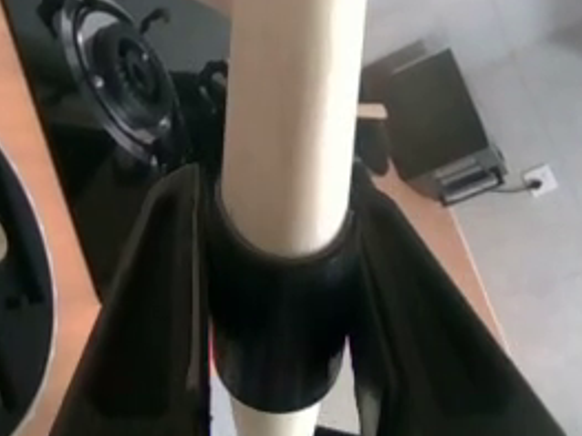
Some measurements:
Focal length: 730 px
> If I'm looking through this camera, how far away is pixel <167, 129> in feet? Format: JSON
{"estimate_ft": 2.5}
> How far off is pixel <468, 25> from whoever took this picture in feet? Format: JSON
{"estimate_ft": 6.0}
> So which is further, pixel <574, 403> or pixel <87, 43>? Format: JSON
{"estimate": "pixel <574, 403>"}
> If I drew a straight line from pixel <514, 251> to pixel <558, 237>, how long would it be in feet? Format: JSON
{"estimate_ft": 0.4}
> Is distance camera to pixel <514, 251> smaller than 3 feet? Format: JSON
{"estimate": false}
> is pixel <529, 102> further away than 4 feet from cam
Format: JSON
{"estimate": true}
